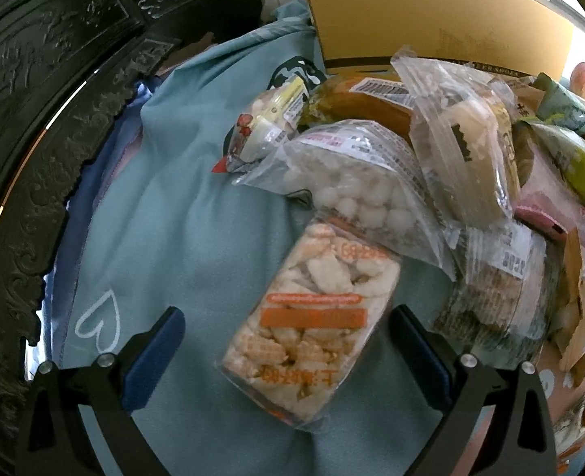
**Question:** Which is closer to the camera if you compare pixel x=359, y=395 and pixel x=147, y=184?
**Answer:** pixel x=359, y=395

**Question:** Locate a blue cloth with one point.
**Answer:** x=155, y=222

